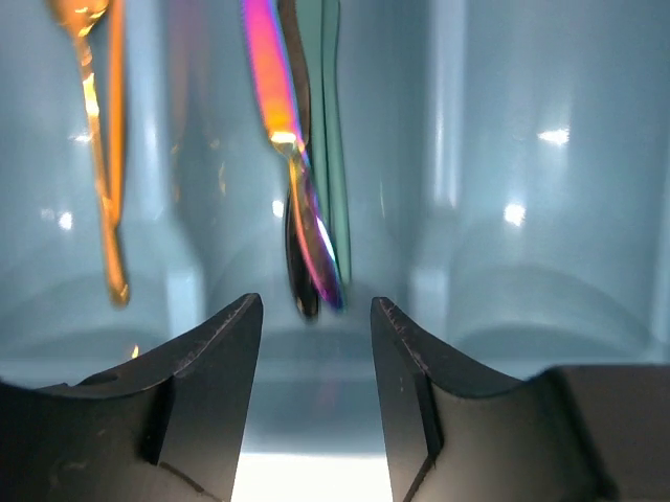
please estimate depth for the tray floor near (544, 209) 224 mm.
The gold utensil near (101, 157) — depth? 220 mm.
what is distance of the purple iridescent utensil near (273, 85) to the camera 213 mm.
